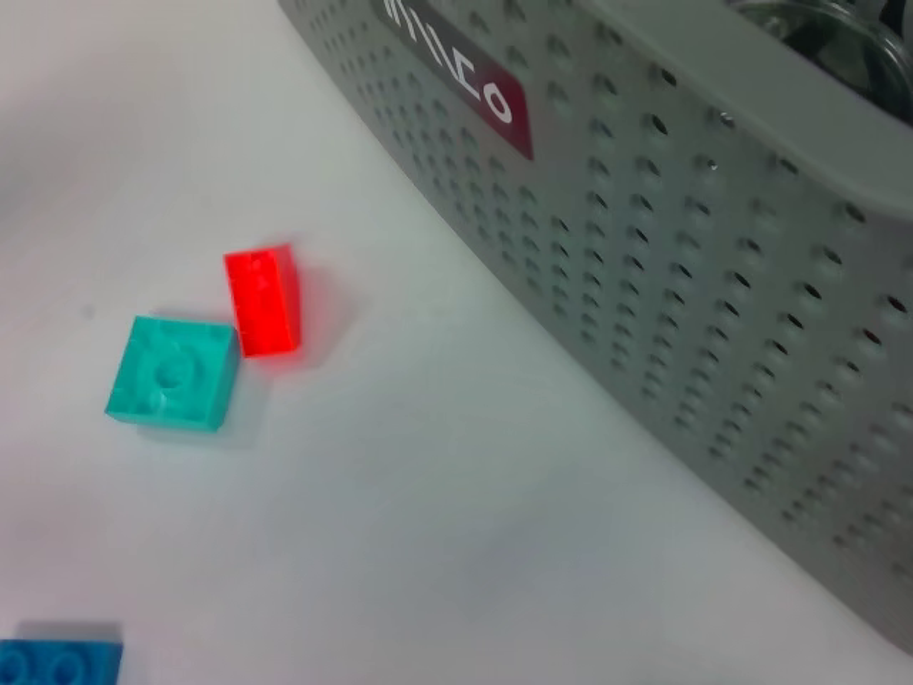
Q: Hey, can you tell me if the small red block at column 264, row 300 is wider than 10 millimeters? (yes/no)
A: yes
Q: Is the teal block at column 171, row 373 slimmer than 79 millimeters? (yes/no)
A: yes
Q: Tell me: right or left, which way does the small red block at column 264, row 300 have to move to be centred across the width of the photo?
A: right
